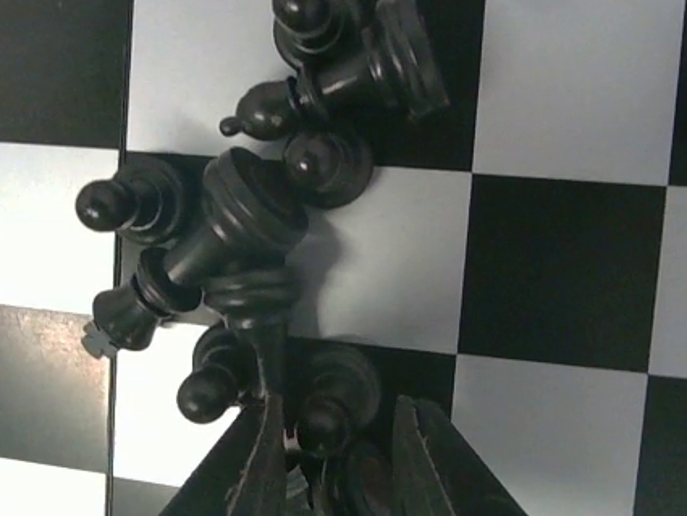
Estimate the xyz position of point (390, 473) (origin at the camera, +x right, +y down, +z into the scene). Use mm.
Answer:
(8, 37, 112)

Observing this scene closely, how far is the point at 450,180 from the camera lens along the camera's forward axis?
10.9 cm

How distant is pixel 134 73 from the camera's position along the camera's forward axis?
113 millimetres

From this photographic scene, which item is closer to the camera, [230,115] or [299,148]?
[299,148]

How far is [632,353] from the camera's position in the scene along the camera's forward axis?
109 millimetres

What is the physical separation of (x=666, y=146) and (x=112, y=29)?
0.099 m

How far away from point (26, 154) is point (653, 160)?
113 mm

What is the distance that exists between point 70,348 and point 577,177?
0.322ft

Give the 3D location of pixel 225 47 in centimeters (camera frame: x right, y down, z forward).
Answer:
(-2.1, -3.8, 11.1)

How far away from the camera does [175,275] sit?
0.104 meters

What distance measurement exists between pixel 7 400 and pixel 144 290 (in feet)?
0.150

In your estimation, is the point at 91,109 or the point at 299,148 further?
the point at 91,109

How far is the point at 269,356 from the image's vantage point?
10.4 cm

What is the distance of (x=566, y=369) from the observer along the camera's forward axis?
0.110m

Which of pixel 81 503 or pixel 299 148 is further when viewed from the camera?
pixel 81 503

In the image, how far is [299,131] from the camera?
0.103 metres

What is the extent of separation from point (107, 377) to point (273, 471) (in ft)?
0.175

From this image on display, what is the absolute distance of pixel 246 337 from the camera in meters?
0.104

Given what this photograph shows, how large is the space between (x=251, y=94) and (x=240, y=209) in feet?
0.065

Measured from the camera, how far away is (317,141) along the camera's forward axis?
0.089 meters

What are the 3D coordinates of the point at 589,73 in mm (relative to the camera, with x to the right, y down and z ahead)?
(41, -30, 104)
